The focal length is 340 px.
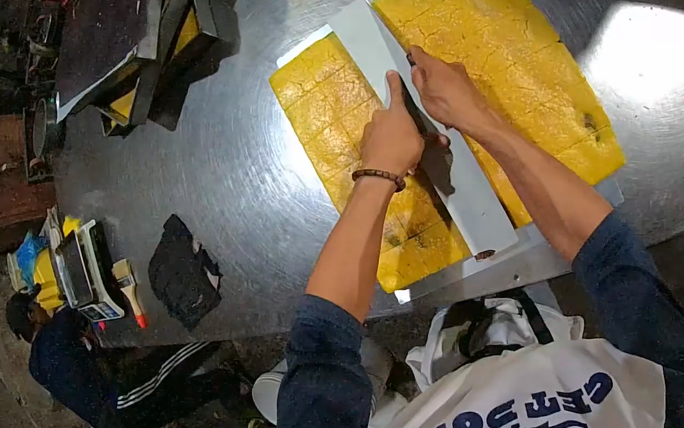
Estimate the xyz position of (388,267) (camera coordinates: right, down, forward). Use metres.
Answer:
(0.072, 0.082, 0.510)

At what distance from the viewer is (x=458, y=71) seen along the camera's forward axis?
0.35 meters

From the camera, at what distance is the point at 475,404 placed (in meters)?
0.25

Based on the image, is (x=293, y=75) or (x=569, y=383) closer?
(x=569, y=383)

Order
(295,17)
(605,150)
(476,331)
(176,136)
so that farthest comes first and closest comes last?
(176,136), (295,17), (476,331), (605,150)

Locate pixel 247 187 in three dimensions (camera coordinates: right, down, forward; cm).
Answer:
(-18.5, -5.1, 63.6)

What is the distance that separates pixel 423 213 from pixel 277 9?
0.48m

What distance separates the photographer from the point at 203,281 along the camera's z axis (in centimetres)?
71.5

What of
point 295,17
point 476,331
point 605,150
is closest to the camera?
point 605,150

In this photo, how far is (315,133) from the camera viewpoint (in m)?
0.53

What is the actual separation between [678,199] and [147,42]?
96.5 cm

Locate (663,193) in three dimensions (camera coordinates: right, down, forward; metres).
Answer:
(0.501, -0.041, 0.343)

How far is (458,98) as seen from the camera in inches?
13.51

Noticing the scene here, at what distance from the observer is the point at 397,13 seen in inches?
17.73

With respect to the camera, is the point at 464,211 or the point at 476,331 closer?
the point at 464,211

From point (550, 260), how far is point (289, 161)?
47.8cm

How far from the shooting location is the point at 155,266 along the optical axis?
0.77 meters

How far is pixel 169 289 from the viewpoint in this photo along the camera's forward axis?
76.1 cm

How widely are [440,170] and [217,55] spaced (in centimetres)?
50.9

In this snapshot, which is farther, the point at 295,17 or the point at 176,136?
the point at 176,136

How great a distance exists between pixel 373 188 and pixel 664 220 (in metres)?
0.48

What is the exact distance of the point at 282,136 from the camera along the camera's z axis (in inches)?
23.38

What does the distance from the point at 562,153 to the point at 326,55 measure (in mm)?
394
